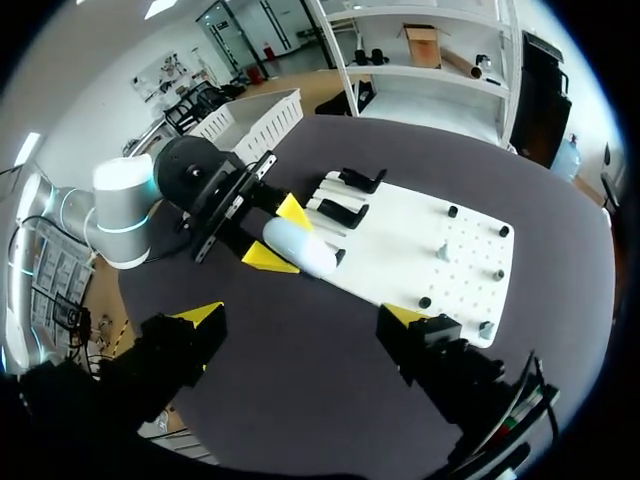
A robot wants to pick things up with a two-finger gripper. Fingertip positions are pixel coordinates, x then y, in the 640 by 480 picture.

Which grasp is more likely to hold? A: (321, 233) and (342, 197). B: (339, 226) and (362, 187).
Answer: A

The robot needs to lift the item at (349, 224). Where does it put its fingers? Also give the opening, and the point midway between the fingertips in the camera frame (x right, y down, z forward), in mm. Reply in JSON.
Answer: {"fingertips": [[336, 232], [352, 205]], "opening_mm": 43, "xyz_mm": [48, -19, 268]}

